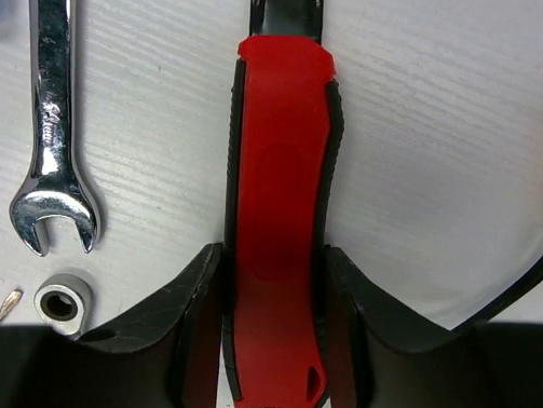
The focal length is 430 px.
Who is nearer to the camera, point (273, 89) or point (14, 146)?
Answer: point (273, 89)
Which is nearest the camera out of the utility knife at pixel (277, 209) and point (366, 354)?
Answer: point (366, 354)
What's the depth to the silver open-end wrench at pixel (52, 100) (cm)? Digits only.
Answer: 12.6
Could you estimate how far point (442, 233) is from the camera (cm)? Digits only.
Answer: 14.5
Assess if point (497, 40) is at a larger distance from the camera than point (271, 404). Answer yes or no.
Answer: No
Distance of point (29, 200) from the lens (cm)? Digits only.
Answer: 13.9
